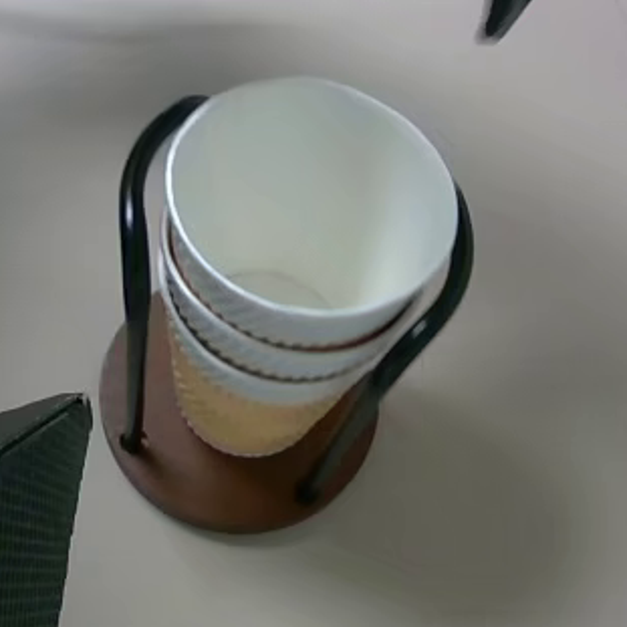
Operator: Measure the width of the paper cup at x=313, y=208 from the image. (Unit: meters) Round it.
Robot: 0.07 meters
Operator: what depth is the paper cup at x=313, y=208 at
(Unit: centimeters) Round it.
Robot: 22 centimeters
